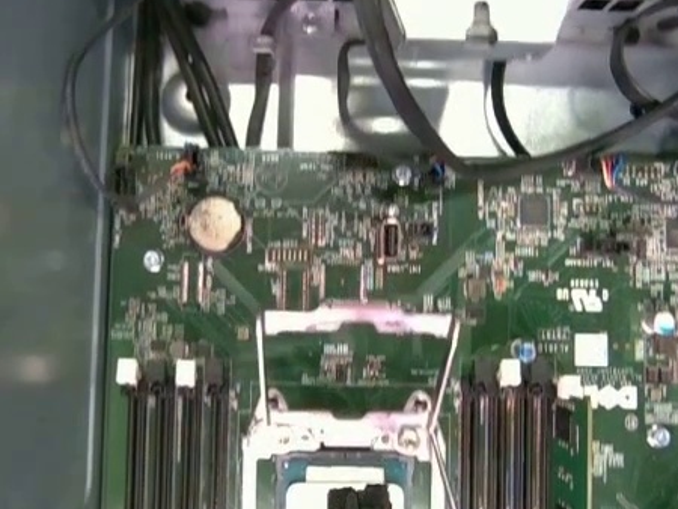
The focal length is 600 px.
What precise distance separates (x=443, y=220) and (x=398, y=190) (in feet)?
0.07

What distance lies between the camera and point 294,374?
22.5 centimetres

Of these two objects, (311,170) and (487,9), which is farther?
(311,170)

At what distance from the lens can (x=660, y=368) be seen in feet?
0.76

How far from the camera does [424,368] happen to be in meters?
0.23

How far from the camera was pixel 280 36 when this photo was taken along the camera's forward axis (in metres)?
0.25

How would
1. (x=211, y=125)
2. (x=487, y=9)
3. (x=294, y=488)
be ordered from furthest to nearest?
(x=211, y=125) → (x=294, y=488) → (x=487, y=9)

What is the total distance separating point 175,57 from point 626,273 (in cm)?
19.8

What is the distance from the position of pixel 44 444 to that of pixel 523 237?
0.18 m

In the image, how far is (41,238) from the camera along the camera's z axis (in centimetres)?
17.3

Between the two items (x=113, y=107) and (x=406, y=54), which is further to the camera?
(x=113, y=107)

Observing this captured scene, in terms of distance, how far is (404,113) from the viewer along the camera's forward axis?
0.18 meters

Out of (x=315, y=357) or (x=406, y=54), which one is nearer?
(x=406, y=54)

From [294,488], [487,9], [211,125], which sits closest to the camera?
[487,9]

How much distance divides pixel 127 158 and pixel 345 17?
107 mm

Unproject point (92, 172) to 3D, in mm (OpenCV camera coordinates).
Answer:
(-80, -27, 193)

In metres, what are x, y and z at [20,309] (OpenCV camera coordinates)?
(-0.087, 0.015, 0.160)

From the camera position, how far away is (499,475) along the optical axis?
0.733 feet

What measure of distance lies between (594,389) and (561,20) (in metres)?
0.14

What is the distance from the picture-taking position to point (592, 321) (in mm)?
233

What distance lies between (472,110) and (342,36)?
0.06m

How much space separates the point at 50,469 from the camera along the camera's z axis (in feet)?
0.59

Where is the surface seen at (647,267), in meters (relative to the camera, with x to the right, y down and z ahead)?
(0.120, 0.005, 0.235)
